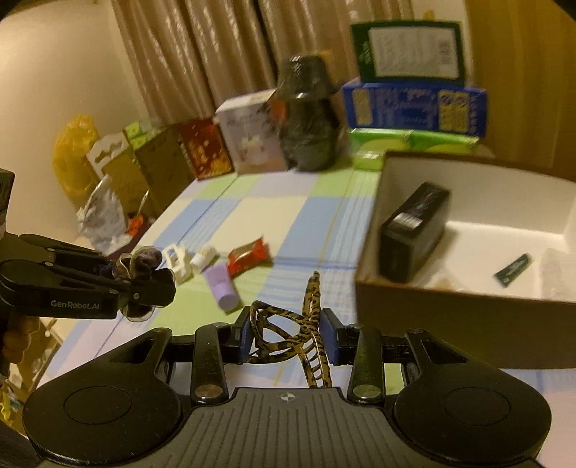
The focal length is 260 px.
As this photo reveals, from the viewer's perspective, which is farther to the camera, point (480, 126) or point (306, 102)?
point (306, 102)

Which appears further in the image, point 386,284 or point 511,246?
point 511,246

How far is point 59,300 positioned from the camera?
112mm

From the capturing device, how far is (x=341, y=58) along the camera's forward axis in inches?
44.25

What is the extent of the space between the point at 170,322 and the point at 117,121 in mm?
1814

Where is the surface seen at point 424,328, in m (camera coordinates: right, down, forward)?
(0.113, 0.064, 0.195)

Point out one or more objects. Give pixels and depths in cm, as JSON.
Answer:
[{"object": "scrunchie", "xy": [144, 261], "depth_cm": 20.9}, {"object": "brown cardboard box", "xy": [450, 306], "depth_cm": 16.7}, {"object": "black carton", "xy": [414, 230], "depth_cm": 26.5}]

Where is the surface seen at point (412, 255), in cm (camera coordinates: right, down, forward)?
(13.4, 0.5, 26.5)

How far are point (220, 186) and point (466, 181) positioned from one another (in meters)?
0.526

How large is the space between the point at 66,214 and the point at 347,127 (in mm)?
1648

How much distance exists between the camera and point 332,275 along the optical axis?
1.162 ft

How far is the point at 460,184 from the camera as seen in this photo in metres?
0.318

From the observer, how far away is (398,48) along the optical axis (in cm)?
33.3

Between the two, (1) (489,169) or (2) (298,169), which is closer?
(1) (489,169)

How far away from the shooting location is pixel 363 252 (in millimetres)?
211

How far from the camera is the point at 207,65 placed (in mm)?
1265

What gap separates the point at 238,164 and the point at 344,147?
257 millimetres

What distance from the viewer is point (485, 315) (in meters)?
0.158
